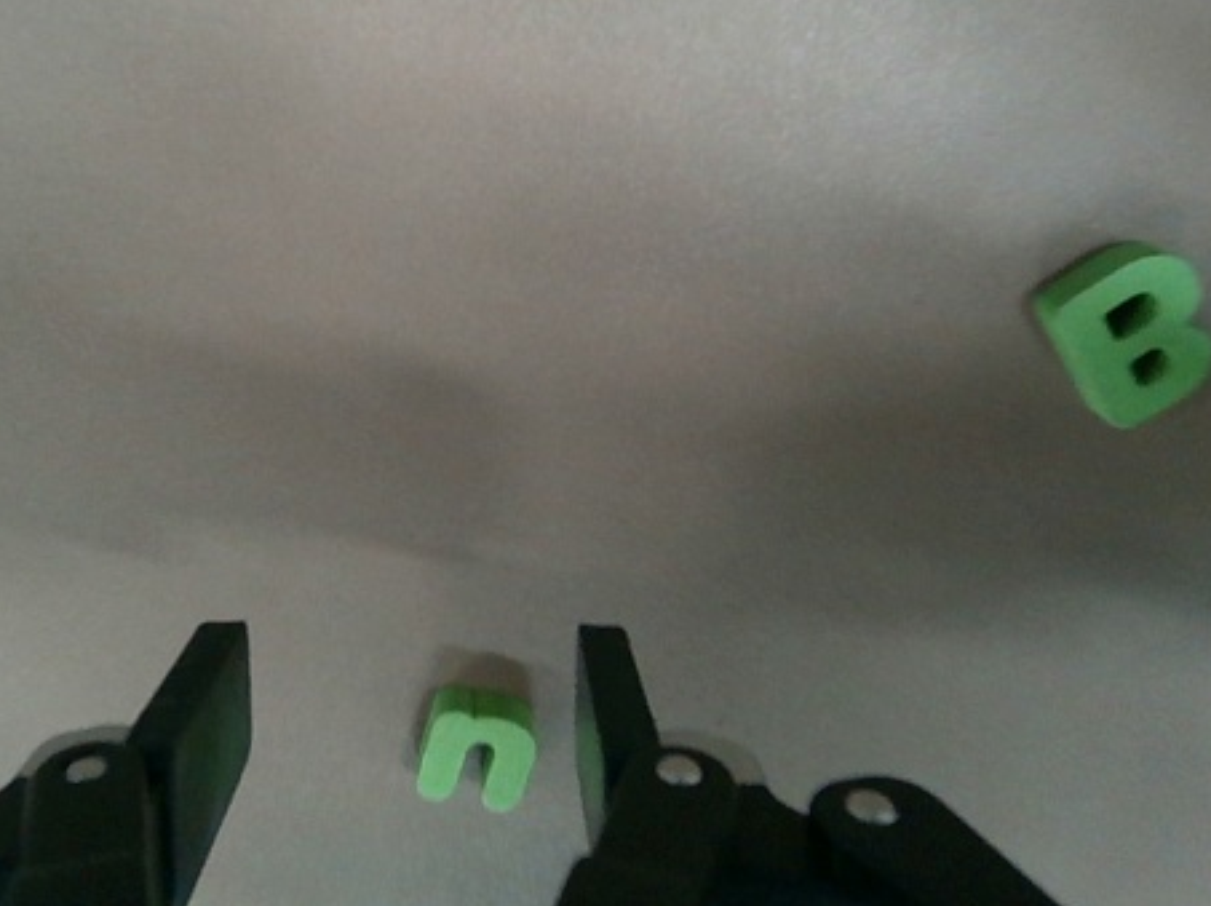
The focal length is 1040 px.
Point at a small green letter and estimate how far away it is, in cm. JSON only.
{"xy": [1116, 314], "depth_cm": 19.3}
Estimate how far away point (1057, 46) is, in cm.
17.6
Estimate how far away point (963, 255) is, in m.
0.189
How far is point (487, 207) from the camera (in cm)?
18.3
